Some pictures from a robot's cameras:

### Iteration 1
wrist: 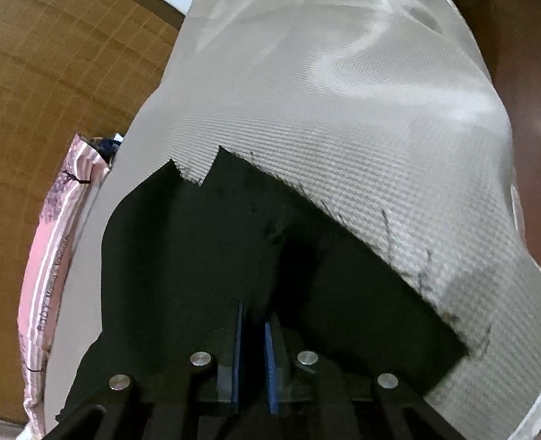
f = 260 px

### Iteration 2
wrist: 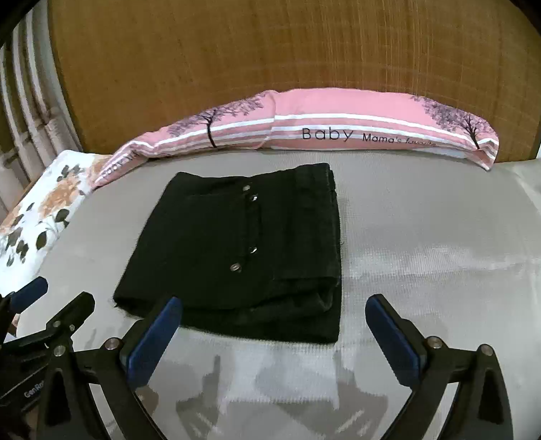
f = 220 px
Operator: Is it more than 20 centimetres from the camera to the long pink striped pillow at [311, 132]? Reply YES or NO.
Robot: YES
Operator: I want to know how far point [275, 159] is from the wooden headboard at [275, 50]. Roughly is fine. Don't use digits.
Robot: thirty-one centimetres
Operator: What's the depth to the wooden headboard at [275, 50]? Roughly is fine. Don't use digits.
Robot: forty-four centimetres
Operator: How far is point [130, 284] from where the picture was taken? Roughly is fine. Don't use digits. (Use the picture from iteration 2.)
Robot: twenty-two centimetres
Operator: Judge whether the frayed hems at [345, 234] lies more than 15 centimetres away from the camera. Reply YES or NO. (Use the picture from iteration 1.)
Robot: NO
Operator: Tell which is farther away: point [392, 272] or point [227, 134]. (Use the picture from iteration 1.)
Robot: point [227, 134]
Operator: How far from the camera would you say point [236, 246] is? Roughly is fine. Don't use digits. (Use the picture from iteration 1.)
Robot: fifteen centimetres
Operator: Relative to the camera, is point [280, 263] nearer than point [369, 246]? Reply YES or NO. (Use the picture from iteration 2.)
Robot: YES
